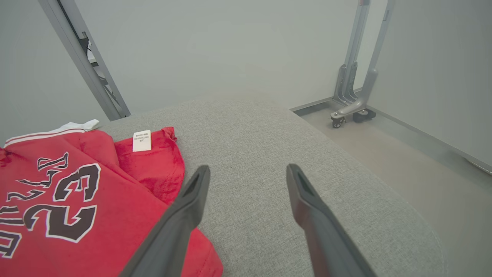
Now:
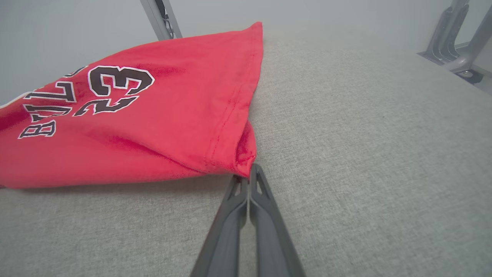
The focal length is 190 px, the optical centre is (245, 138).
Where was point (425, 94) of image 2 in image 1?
[292, 160]
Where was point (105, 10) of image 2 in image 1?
[38, 77]
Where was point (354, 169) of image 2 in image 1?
[236, 230]
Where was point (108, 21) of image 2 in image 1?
[41, 86]
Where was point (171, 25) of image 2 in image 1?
[111, 89]
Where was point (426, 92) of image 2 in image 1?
[294, 159]
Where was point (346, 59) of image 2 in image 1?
[247, 132]
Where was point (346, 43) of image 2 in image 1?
[251, 116]
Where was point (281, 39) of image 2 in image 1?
[203, 112]
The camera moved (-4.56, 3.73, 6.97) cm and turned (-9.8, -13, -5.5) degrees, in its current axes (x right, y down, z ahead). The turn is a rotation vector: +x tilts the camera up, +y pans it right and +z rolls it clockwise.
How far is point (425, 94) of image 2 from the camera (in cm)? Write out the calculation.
Match in image 1: (292, 160)
Lens distortion: too large to triangulate
Depth ≈ 16.5 cm
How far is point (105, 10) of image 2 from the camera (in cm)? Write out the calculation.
Match in image 1: (38, 77)
Lens distortion: too large to triangulate
Depth ≈ 48.6 cm
